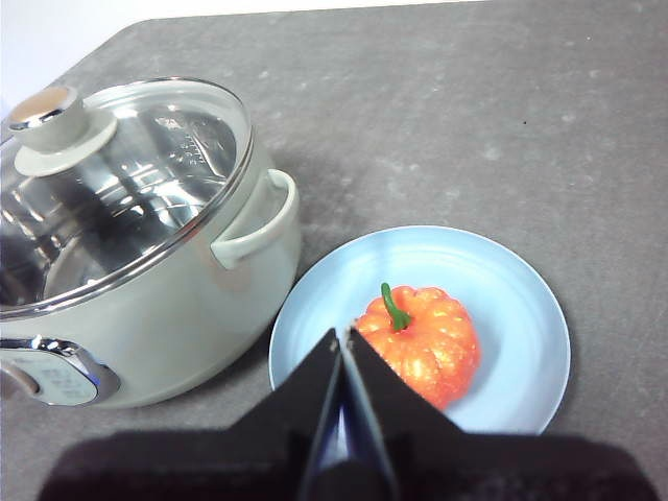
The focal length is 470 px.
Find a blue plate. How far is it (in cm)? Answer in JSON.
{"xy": [522, 303], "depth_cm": 33.6}
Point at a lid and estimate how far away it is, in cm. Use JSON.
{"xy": [158, 145], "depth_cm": 41.3}
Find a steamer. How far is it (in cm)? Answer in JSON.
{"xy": [188, 312], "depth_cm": 28.7}
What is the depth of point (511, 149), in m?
0.455
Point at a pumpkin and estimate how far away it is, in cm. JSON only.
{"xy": [428, 344], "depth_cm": 27.8}
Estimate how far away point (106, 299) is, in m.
0.256
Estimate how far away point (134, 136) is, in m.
0.406
